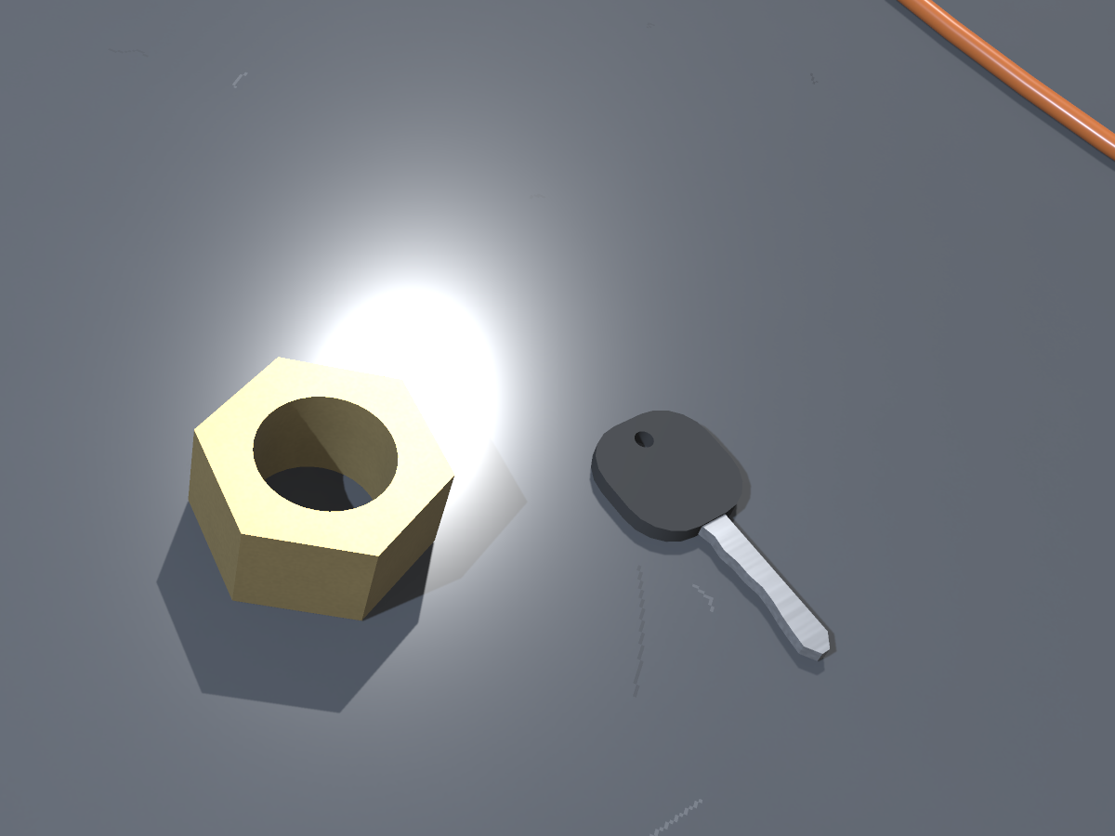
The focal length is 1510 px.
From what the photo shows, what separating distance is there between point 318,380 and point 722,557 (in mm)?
83

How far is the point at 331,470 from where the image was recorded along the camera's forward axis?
0.915 ft

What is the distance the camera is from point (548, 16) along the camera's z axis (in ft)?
1.26

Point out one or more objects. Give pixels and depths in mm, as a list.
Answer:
- nut (329, 436): 272 mm

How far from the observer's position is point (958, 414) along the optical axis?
328 mm

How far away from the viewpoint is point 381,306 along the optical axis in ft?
1.01

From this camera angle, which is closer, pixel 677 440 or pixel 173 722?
pixel 173 722

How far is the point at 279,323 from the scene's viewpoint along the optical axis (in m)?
0.30

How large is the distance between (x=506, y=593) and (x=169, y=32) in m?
0.16

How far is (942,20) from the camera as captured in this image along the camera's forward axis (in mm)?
419

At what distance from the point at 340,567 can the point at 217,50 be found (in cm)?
15.3

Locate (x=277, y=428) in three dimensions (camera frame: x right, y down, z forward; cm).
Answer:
(-4.9, 0.2, 26.4)

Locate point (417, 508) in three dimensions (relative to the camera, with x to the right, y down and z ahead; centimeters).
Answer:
(-2.3, 1.5, 25.3)

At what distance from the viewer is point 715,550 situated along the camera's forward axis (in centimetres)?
28.7

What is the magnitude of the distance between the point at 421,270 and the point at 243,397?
69mm

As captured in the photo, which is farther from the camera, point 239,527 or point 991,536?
point 991,536

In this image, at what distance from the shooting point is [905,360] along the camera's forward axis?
33.5 centimetres

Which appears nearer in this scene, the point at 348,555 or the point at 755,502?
the point at 348,555
